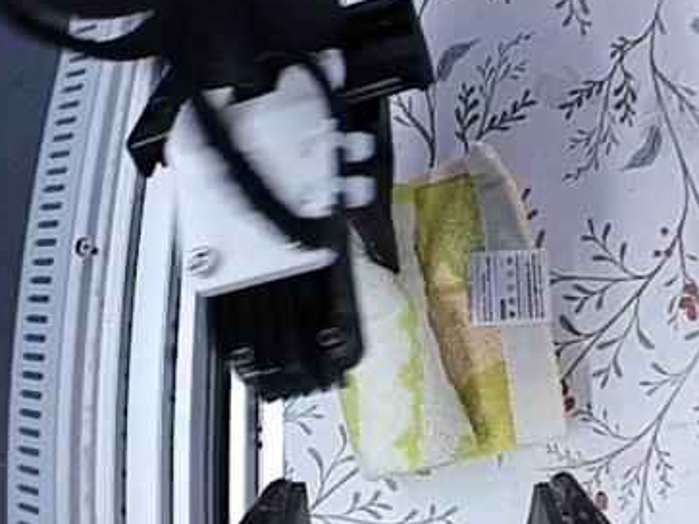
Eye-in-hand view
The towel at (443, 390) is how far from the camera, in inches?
approx. 9.2 inches

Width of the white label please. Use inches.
approx. 1.3 inches

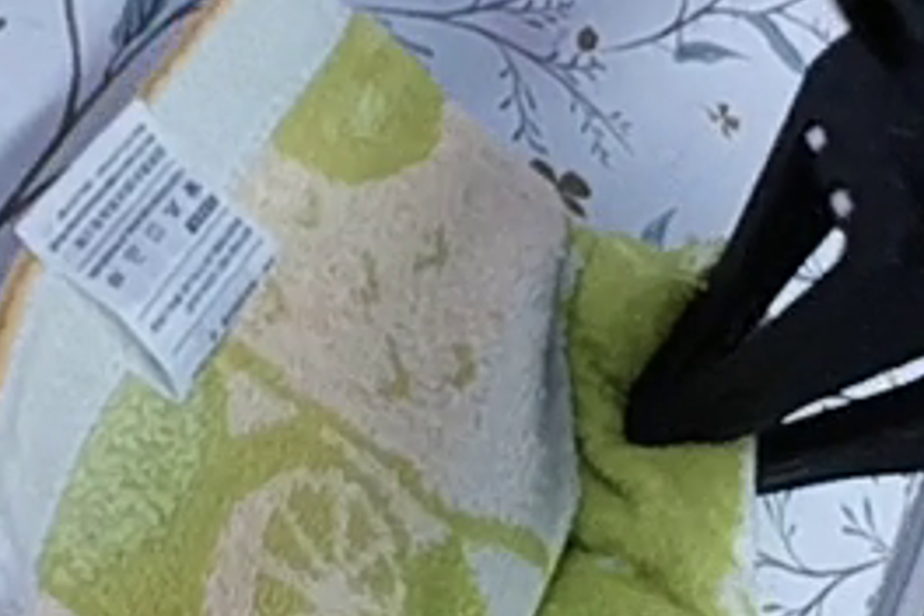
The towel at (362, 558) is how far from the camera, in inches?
approx. 7.1 inches

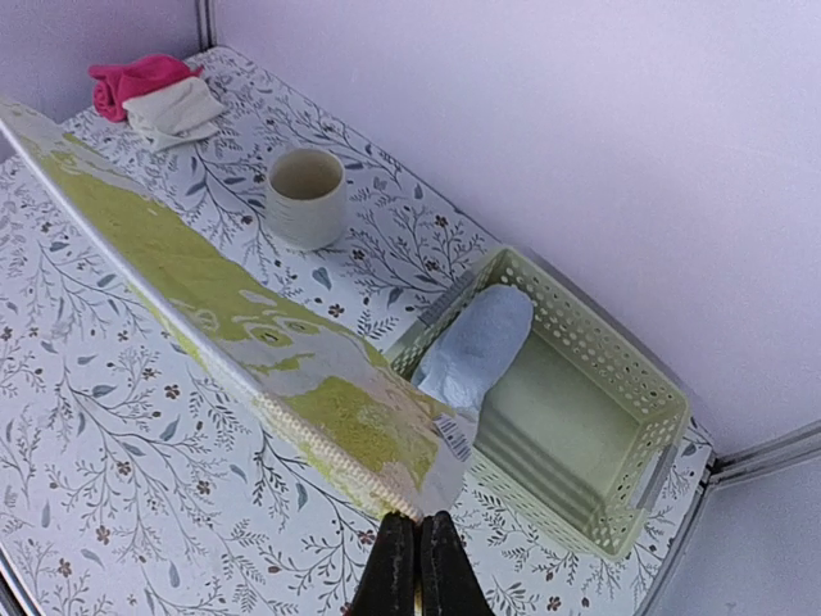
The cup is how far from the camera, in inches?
approx. 19.2 inches

